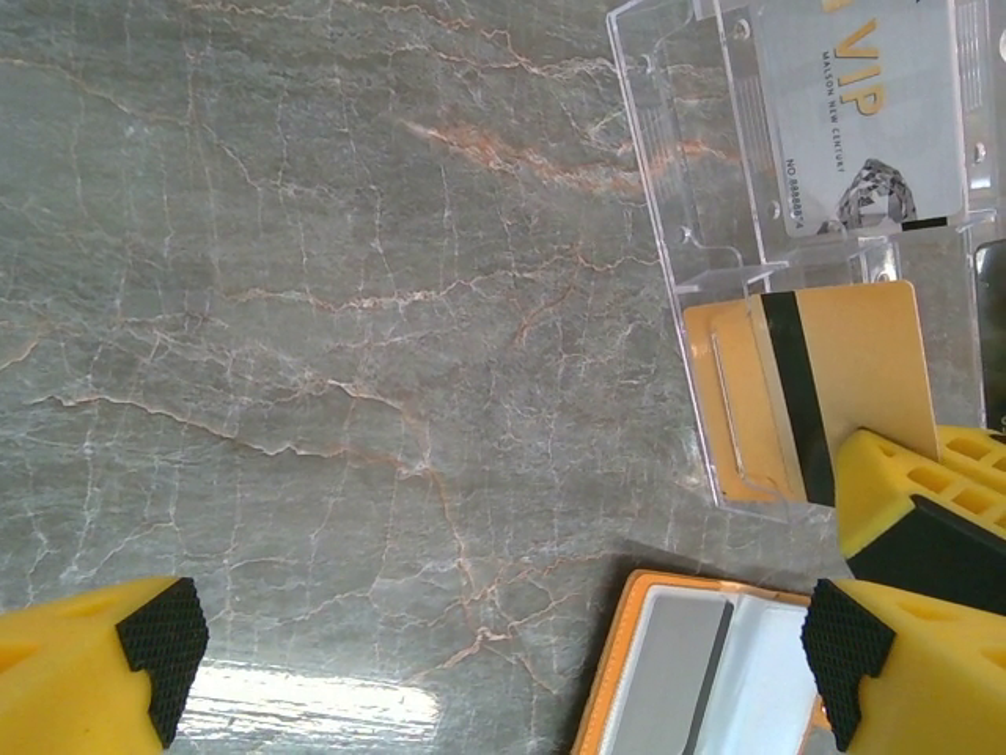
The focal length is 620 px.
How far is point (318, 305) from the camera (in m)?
0.174
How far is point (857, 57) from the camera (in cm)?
19.2
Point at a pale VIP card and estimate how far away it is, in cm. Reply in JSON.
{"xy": [860, 90], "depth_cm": 19.4}
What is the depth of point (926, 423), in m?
0.189
